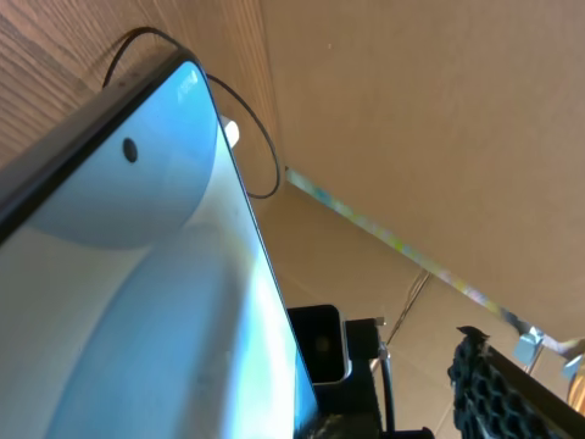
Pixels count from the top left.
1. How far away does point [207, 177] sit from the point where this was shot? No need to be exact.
3 in
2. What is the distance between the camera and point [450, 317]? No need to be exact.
38 in
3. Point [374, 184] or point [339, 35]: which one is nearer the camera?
Point [339, 35]
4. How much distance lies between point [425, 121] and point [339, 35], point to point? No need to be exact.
7 in
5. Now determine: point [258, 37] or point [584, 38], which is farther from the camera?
Point [258, 37]
